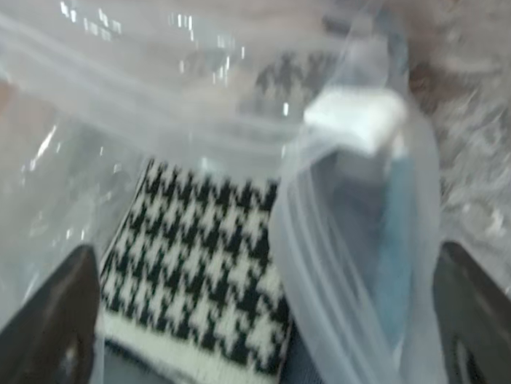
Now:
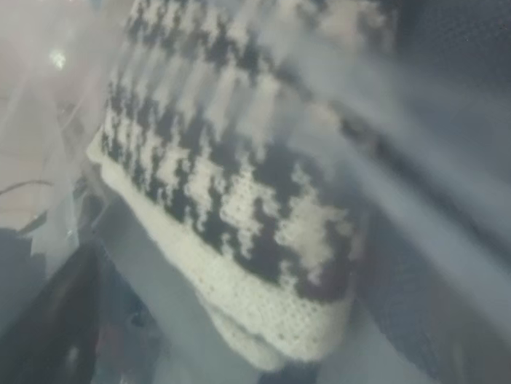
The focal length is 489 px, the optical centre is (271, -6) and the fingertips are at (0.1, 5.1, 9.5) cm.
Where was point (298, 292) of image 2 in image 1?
[256, 370]
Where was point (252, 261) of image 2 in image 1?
[233, 355]
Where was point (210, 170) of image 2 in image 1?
[209, 305]
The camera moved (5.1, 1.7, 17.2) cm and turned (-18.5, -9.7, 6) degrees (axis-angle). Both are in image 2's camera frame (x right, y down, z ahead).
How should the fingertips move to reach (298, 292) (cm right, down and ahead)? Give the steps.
In image 1: (256, 370)
Lens distortion: small, but non-square pixels can throw off triangulation
Depth ≈ 13.7 cm
Right of the camera ≈ 0.8 cm
Down from the camera ≈ 7.8 cm
Offset = (right, down, depth) − fingertips = (0.8, 7.8, 13.7) − (0.1, 5.1, 9.5) = (0.7, 2.7, 4.2) cm
Is that point where the fingertips would close? no
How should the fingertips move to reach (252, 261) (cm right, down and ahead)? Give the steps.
In image 1: (233, 355)
Lens distortion: small, but non-square pixels can throw off triangulation
Depth ≈ 14.8 cm
Right of the camera ≈ -0.5 cm
Down from the camera ≈ 7.5 cm
Offset = (right, down, depth) − fingertips = (-0.5, 7.5, 14.8) − (0.1, 5.1, 9.5) = (-0.6, 2.4, 5.3) cm
Is that point where the fingertips would close? no
